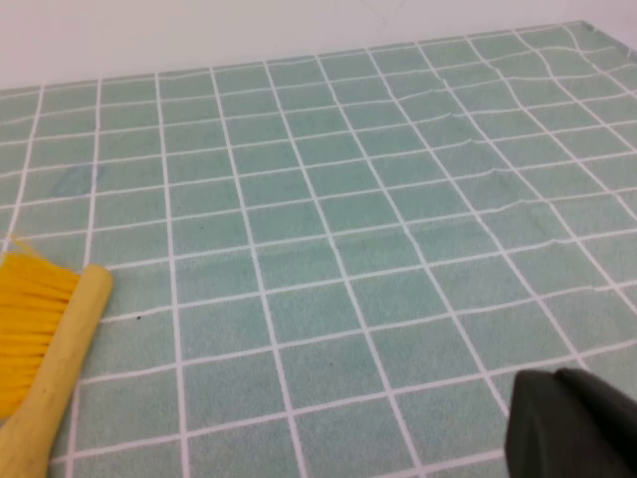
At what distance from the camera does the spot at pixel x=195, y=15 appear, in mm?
Close to 533 millimetres.

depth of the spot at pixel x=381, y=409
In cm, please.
About 28.8 centimetres.

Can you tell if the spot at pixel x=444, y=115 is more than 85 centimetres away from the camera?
nope

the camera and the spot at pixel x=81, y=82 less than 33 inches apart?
yep

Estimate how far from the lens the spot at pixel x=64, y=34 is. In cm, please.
Roughly 51.6 centimetres.

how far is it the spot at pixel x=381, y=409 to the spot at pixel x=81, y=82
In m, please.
Best guess: 0.413 metres.

